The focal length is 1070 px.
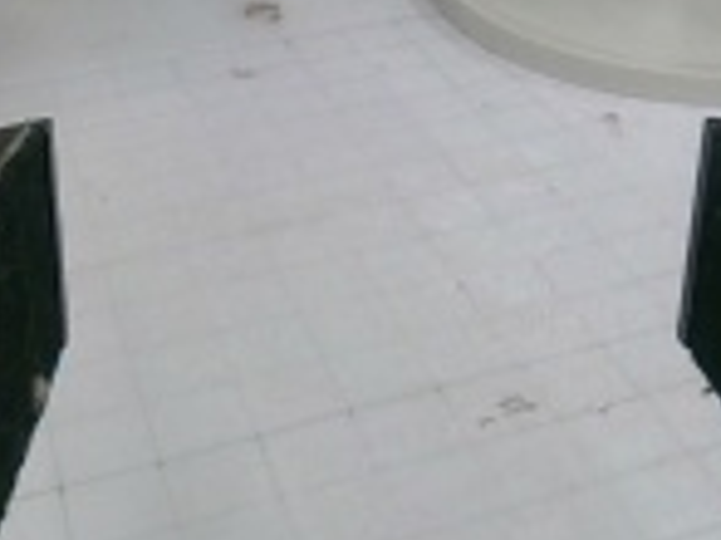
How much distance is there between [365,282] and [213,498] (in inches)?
3.36

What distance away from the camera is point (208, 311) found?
29.9 centimetres

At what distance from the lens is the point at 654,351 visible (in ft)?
0.952

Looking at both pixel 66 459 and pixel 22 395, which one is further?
pixel 66 459

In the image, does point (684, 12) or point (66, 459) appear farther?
point (684, 12)

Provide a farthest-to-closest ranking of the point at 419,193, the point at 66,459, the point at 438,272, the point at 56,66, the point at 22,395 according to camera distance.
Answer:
1. the point at 56,66
2. the point at 419,193
3. the point at 438,272
4. the point at 66,459
5. the point at 22,395

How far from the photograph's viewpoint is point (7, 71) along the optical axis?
407mm

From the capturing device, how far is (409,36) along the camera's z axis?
42.9 centimetres

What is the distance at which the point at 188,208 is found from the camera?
0.336 meters

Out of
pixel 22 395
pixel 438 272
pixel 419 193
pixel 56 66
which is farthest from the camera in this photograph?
pixel 56 66

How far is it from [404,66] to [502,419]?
0.181m

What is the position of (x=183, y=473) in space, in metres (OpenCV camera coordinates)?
(-0.042, 0.047, 0.255)

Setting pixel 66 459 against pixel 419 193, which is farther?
pixel 419 193

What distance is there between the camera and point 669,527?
24.7 cm

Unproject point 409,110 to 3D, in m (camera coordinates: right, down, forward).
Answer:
(0.017, -0.058, 0.383)

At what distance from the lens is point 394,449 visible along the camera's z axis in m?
0.263

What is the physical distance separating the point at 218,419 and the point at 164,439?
0.014 meters

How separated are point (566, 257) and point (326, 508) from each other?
0.114 m

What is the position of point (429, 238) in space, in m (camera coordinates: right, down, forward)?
(0.020, -0.010, 0.326)

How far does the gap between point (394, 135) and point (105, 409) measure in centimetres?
15.2

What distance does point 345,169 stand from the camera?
355mm

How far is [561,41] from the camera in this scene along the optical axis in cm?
40.3

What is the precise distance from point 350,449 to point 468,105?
6.58 inches
